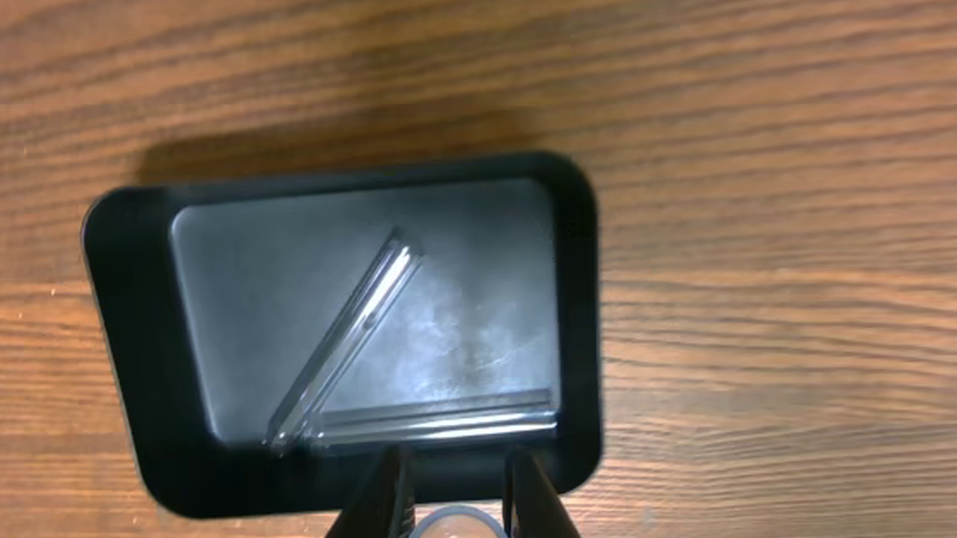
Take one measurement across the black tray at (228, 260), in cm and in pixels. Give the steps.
Actual size: about 18.6 cm
Edges: (112, 355), (596, 318)
Size in pixels = sqrt((596 - 112)^2 + (355 - 318)^2) = 485 px
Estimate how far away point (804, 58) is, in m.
0.223
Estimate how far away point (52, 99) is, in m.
0.230
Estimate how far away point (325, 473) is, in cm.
24.7
